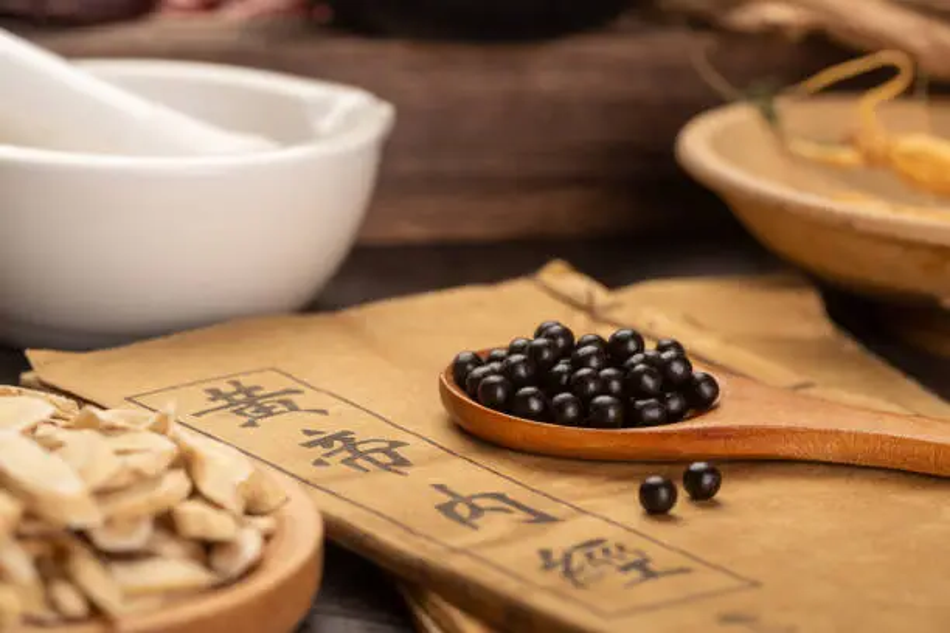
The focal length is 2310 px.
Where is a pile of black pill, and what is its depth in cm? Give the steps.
Position in the image: (589, 380)
Endpoints: (452, 368), (716, 387)
Apparent span = √((716 - 452)² + (387 - 368)²) = 265 px
True span ≈ 5.2 cm
Depth = focal length · true span / apparent span = 2310 · 5.2 / 265 = 45.3 cm
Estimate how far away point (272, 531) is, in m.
0.384
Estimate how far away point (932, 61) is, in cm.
62.2
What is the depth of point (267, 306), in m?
0.534
